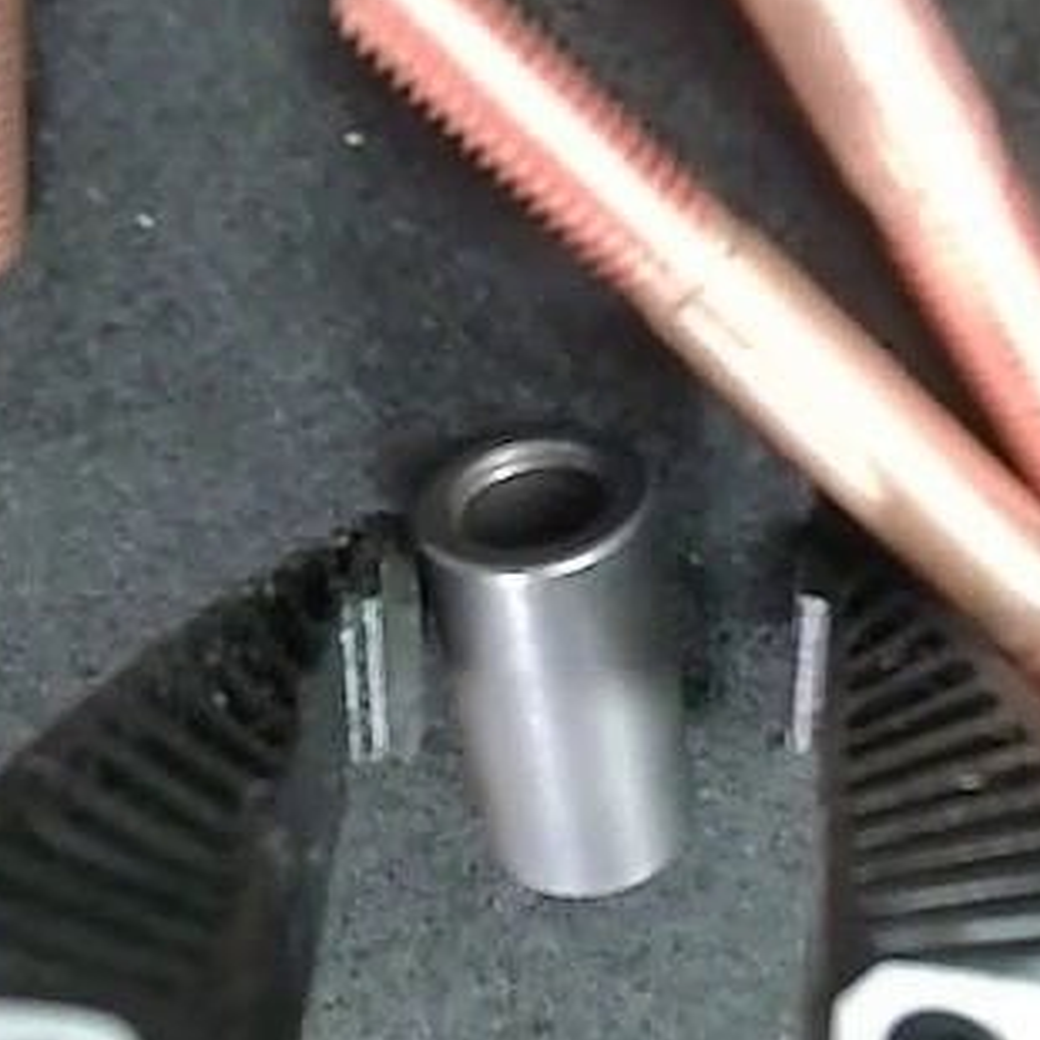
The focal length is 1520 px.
Q: what is distance of the dark sleeve to the camera
Answer in a sentence.
A: I'd estimate 122 millimeters.
Q: More than 40 millimeters wide: is that true of the dark sleeve? Reply YES or NO.
A: NO.
Q: Please, the length of the dark sleeve? Tell me briefly.
A: Roughly 40 millimeters.
